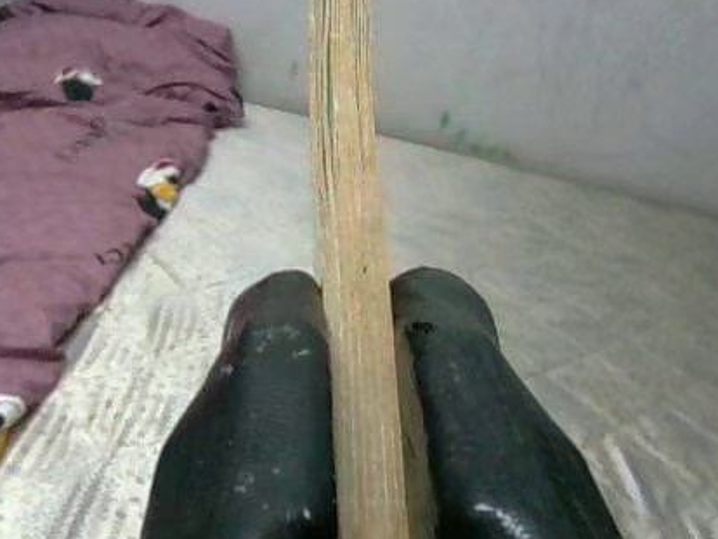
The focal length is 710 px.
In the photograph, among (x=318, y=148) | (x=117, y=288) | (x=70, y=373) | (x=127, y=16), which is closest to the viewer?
(x=318, y=148)

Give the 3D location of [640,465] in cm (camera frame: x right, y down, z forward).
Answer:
(27.3, 19.1, 71.1)

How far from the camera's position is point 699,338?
95.9 cm

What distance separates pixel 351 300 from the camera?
0.269 ft

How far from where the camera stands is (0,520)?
0.483 m

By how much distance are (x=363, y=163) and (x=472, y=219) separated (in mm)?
1029

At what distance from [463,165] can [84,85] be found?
2.183 feet

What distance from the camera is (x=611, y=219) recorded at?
125.0 centimetres

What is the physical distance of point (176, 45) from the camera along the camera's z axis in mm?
1174

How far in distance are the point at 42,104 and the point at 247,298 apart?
1.033m

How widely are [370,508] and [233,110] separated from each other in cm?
114.4

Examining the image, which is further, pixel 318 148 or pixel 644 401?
pixel 644 401

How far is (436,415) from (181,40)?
1.234 meters

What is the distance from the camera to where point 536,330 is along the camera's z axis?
875mm

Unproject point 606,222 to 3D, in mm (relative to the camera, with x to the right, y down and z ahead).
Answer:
(415, -79, 1228)

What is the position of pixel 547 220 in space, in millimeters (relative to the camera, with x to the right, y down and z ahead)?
(303, -79, 1173)

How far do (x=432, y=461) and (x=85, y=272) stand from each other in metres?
0.717

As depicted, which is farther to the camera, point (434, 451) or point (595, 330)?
point (595, 330)

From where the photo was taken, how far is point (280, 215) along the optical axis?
0.965m

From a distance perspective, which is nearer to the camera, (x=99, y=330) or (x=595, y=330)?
(x=99, y=330)

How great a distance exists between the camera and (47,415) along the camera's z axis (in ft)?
1.879

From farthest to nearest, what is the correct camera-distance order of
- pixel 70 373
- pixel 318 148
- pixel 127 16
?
pixel 127 16, pixel 70 373, pixel 318 148

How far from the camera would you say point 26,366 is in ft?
1.932
